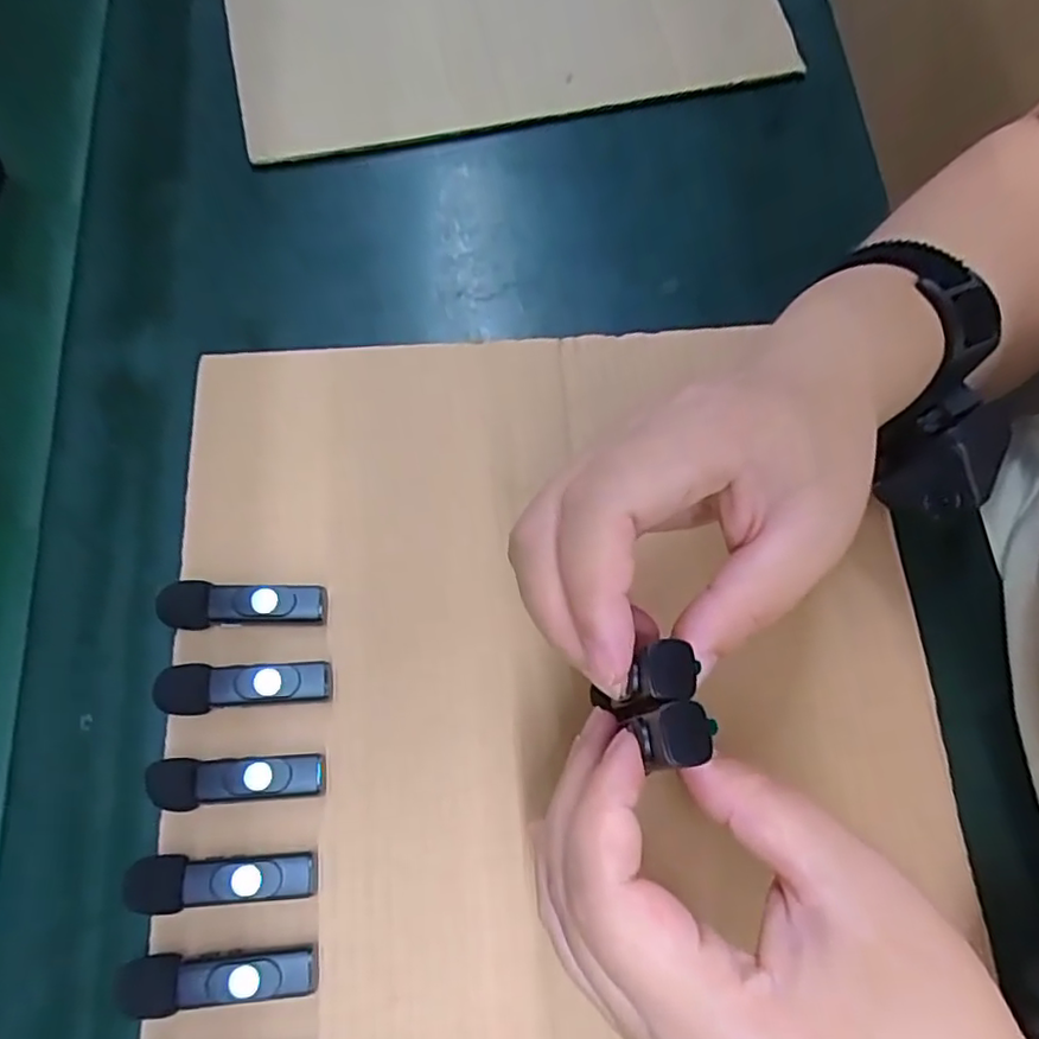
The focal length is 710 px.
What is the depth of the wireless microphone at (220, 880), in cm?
25.1
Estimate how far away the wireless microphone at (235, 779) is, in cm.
26.1
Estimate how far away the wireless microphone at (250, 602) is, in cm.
28.2
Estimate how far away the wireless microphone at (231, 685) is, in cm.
27.2
